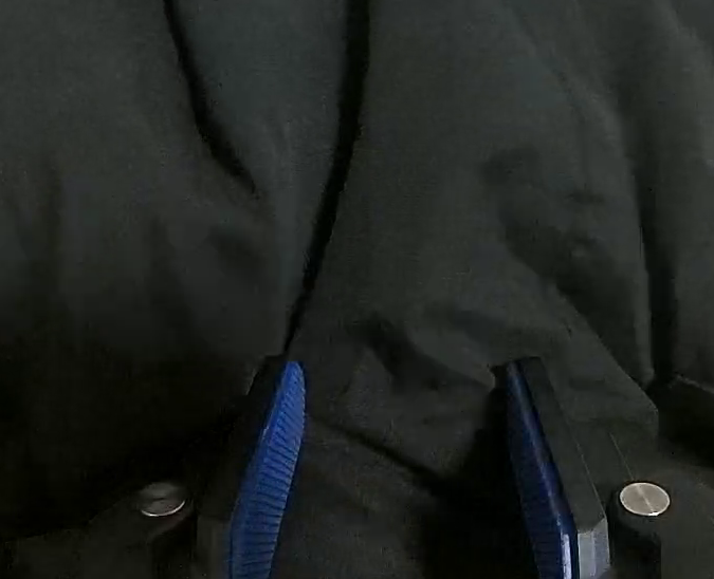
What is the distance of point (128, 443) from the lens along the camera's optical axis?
0.384ft

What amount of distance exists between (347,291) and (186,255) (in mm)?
33

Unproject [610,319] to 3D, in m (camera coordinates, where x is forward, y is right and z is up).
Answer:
(0.143, 0.058, -0.008)

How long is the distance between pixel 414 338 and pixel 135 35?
89mm

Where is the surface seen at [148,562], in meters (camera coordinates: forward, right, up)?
(0.070, -0.025, -0.033)

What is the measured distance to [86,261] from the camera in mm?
118

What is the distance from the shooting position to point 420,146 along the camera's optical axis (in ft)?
0.453

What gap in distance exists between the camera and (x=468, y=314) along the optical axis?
0.131 m

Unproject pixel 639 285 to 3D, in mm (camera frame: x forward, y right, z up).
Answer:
(144, 66, 0)

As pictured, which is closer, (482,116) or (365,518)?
(365,518)

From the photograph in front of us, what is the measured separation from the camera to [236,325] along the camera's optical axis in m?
0.125

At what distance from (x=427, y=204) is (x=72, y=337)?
0.077 meters

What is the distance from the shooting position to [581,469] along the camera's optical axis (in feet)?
0.272

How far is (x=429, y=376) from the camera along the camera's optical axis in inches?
4.98

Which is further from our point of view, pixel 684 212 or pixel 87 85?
pixel 684 212

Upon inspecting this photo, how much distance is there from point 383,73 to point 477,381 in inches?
2.78

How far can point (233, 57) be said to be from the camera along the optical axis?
0.132 meters

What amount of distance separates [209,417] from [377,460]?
3.3 cm

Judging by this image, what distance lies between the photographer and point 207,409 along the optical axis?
122 mm

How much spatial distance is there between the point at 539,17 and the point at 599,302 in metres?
0.078

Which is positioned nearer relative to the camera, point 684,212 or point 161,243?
point 161,243
